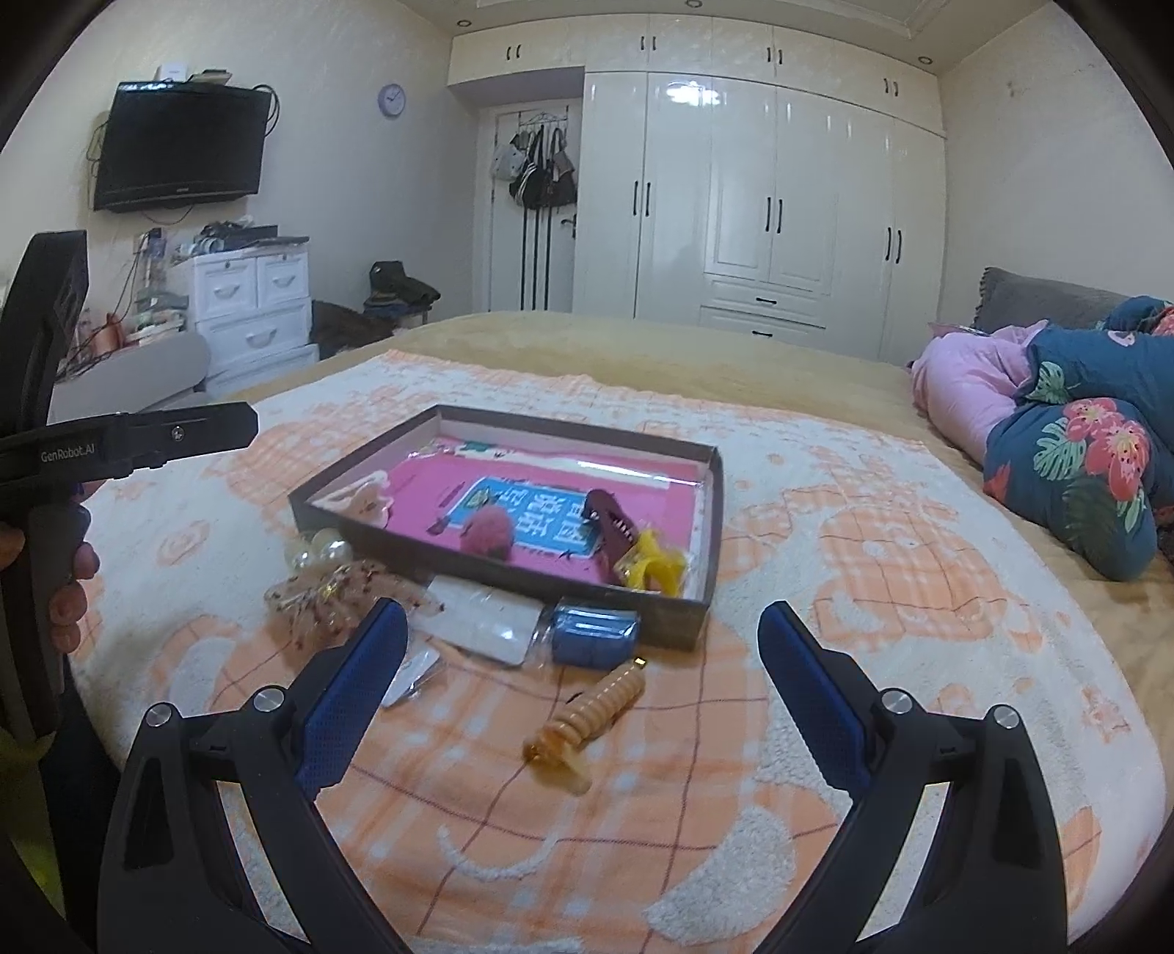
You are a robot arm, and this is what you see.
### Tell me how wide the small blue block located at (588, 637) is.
4.2 centimeters.

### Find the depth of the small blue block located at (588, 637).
21.7 centimeters.

